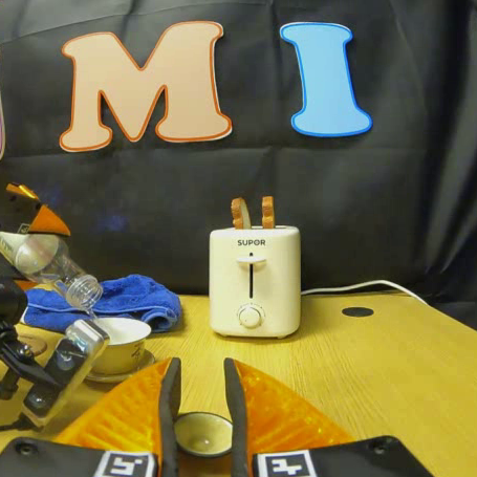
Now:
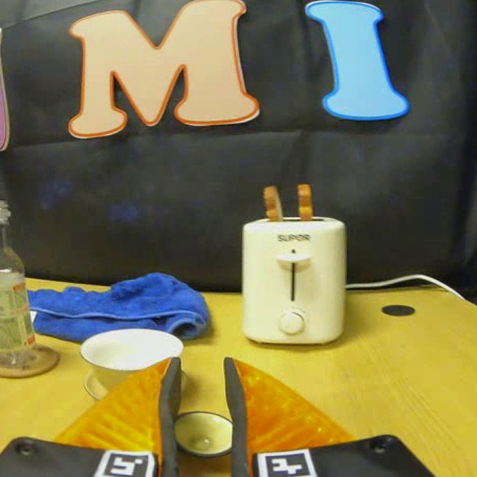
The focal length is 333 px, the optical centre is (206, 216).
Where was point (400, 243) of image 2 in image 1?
[362, 251]
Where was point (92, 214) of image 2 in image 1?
[79, 221]
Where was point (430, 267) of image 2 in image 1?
[391, 273]
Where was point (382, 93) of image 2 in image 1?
[347, 111]
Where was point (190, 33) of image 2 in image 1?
[171, 55]
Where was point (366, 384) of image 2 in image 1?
[313, 371]
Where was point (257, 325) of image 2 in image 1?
[221, 319]
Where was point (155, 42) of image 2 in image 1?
[140, 63]
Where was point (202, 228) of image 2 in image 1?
[179, 235]
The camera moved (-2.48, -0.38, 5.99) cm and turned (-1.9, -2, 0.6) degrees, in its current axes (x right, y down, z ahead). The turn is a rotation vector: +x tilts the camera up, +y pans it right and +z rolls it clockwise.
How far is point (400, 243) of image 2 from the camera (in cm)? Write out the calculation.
Same point in image 1: (362, 251)
Lens distortion: too large to triangulate
Depth ≈ 54.9 cm
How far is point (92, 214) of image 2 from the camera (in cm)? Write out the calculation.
Same point in image 1: (79, 221)
Lens distortion: too large to triangulate
Depth ≈ 67.2 cm
